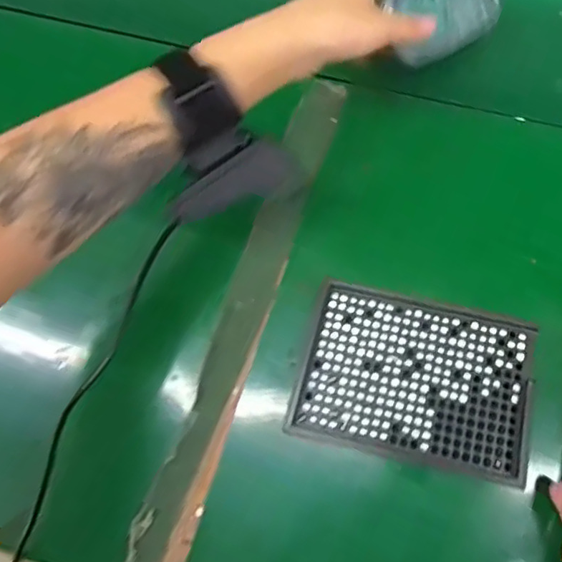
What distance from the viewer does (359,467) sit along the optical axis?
27.67 inches

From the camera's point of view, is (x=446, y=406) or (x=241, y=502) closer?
(x=446, y=406)

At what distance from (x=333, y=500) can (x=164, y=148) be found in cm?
53.6

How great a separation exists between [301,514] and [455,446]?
0.42 m

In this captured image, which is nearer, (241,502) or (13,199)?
(13,199)

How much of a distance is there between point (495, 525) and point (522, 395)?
15.58 inches

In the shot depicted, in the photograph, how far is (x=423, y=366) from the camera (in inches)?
13.13

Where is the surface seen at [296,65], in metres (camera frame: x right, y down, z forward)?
(0.009, -0.123, 0.294)

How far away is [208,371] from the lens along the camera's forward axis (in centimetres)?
37.0

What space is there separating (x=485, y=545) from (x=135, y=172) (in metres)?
0.58

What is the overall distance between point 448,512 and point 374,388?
412 millimetres

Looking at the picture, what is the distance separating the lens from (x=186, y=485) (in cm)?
36.3

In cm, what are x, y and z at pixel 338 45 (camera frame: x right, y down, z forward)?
(3.4, -13.9, 29.6)

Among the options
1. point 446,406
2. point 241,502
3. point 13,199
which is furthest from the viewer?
point 241,502

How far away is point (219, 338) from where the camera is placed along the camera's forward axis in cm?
37.4

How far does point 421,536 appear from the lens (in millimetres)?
675

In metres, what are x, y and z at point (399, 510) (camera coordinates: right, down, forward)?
(0.148, 0.260, 0.687)

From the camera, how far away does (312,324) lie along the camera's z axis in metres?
0.35

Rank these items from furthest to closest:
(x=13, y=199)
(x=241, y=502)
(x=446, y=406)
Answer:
1. (x=241, y=502)
2. (x=446, y=406)
3. (x=13, y=199)

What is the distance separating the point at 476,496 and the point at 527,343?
0.40m

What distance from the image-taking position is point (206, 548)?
0.68 m

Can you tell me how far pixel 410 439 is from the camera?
0.33 metres
